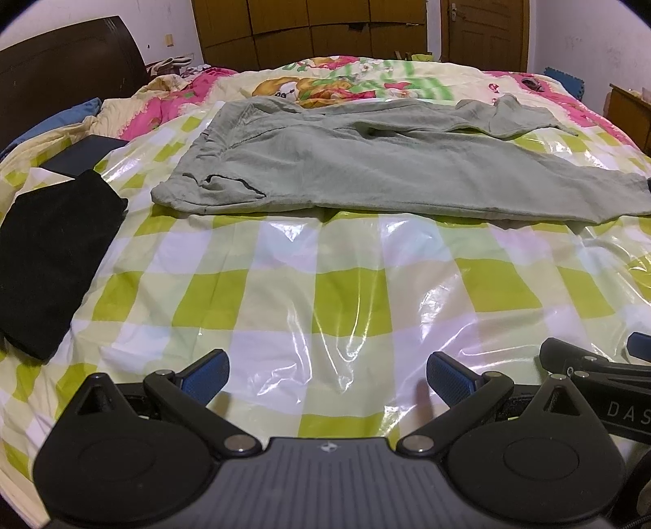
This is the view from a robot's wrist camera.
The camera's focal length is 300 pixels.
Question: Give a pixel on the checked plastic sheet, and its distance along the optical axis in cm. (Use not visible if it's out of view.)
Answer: (349, 293), 21.5 cm

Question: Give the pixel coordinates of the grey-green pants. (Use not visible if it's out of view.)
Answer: (366, 171)

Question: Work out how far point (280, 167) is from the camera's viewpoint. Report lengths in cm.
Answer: 33.5

